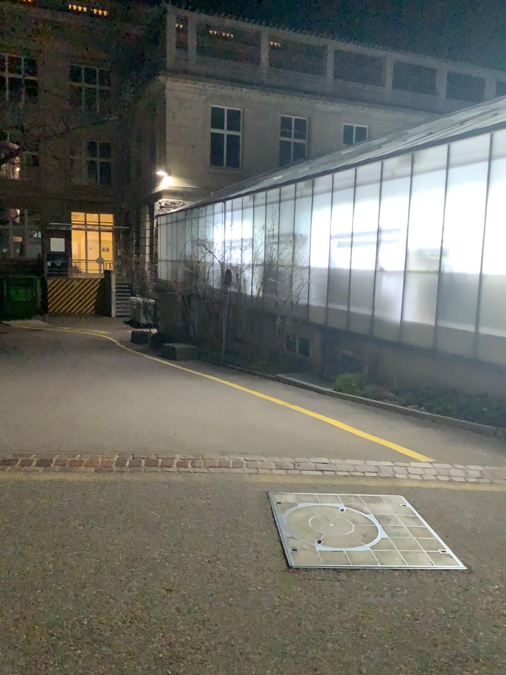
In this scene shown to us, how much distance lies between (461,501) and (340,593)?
5.82 feet

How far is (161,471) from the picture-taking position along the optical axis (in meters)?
4.60

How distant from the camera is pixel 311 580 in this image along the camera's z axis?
10.2 feet

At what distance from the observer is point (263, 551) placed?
3424 mm

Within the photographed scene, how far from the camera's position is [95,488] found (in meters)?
4.23

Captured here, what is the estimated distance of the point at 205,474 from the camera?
15.2 feet

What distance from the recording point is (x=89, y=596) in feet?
9.41

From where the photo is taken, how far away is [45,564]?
3.14m

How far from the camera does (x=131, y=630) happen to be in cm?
262

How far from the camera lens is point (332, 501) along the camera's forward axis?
13.8 feet

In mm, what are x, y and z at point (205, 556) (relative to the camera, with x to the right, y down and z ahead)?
(-276, 1344, 3324)

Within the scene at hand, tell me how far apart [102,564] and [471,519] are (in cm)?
258

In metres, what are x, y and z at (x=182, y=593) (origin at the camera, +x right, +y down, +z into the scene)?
(-0.37, 1.38, 2.93)

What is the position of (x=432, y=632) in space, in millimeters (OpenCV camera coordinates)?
(878, 1474, 2725)
